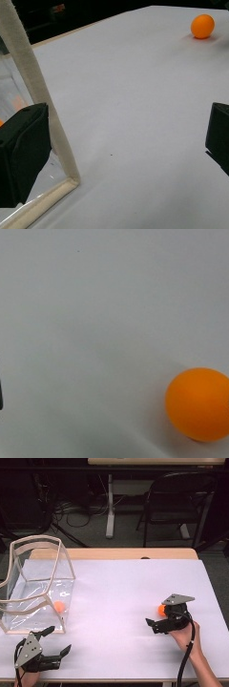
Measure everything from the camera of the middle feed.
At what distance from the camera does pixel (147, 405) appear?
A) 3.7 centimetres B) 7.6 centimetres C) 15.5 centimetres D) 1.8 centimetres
C
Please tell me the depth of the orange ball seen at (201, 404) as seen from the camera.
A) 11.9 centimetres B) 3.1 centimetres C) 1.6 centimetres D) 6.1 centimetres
A
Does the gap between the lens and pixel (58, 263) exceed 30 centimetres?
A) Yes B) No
B
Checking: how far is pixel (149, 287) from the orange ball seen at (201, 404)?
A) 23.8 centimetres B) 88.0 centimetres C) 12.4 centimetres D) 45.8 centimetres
C
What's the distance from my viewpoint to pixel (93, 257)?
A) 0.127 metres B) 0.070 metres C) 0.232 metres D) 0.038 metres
C
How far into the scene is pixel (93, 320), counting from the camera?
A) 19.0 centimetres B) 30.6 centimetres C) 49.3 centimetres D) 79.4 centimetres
A
